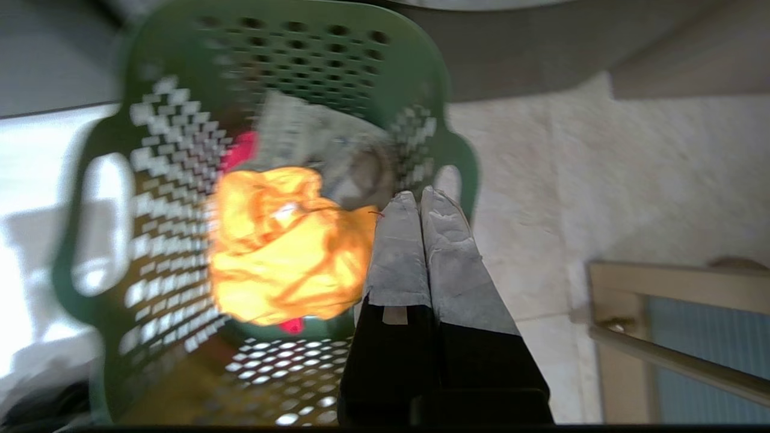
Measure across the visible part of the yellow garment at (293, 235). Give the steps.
Physical size ~ 18.6 cm
Edge pixels: (286, 320), (299, 167)
Apparent size = sqrt((299 - 286)**2 + (320 - 167)**2) = 154 px
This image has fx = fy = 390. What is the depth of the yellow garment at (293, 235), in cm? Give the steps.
Depth = focal length * physical size / apparent size = 390 * 18.6 / 154 = 47.1 cm
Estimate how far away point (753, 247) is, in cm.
75.7
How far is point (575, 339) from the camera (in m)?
0.696
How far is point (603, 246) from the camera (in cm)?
71.6
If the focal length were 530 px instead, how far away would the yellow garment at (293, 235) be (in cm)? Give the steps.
Depth = focal length * physical size / apparent size = 530 * 18.6 / 154 = 64.0 cm
